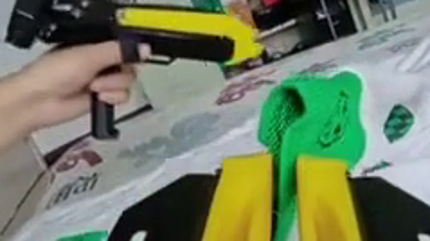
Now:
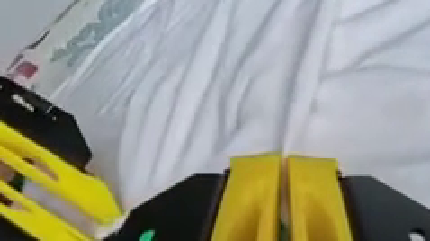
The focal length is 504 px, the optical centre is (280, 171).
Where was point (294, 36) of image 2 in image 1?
hidden
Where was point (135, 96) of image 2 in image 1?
hidden
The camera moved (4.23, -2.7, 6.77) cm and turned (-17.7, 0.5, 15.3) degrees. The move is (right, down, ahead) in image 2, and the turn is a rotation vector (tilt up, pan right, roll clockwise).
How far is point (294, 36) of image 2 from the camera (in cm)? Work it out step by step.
Same point in image 1: hidden, so can't triangulate
Estimated depth: about 29.5 cm
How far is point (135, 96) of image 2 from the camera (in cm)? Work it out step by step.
Same point in image 1: hidden, so can't triangulate
Estimated depth: about 39.0 cm
